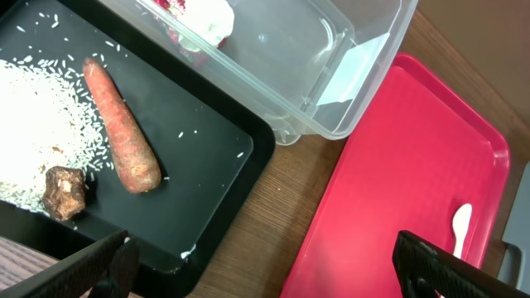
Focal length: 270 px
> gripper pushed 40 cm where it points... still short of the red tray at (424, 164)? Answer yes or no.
No
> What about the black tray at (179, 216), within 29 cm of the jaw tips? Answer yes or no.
Yes
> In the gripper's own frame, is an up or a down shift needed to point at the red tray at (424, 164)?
Down
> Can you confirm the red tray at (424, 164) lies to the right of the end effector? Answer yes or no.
Yes
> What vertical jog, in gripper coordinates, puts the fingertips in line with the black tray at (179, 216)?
Down by 10.8 cm
